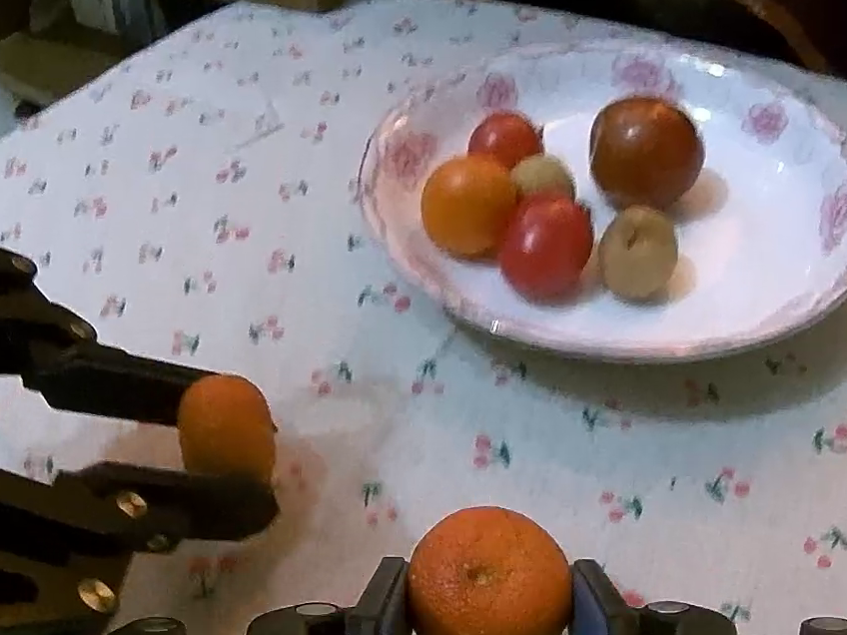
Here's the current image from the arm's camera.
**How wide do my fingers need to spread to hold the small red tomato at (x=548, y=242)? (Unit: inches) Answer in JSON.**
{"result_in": 1.1}

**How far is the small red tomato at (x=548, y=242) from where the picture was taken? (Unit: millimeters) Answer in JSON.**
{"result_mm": 223}

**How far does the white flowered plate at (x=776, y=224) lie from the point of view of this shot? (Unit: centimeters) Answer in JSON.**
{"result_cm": 25.4}

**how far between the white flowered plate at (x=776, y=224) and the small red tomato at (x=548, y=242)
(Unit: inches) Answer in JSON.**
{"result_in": 3.7}

